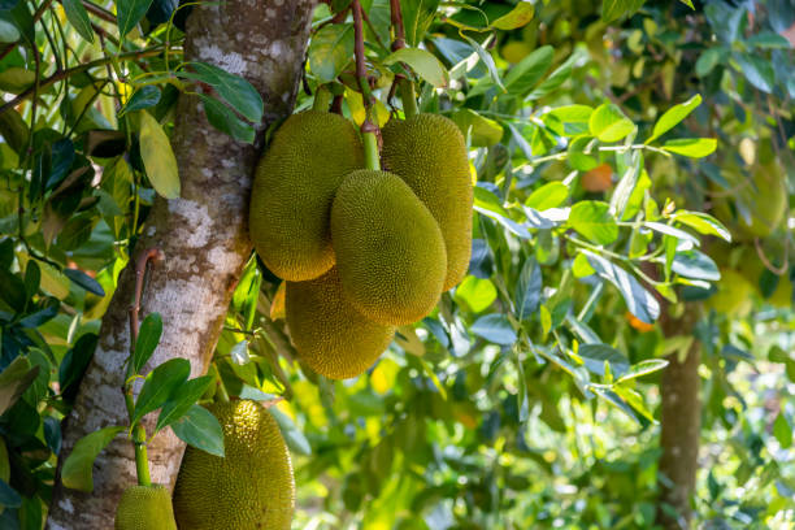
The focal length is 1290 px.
depth of the jackfruit at [435, 179]
[metres] No need to be exact. About 2.6 m.
Going by depth from the camera, is pixel [126, 140] the nearer one relative to the fruit stalk at [130, 370]? (Y/N) N.
Which is the far one, pixel [235, 260] or pixel [596, 361]? Pixel [596, 361].
I want to know how far the green leaf at [159, 157] is from the fruit stalk at [130, 370]. [metres] No need to be exact. About 0.4 m.
What's the distance from my viewpoint to the green leaf at [159, 157]? [metres] No need to be exact. About 2.4 m.
i need the depth for pixel [200, 163]
[metres] No need to be exact. About 2.5 m.
How far are the jackfruit at [435, 179] and pixel [235, 260] from each other? [metres] No need to be exact. About 0.4 m.
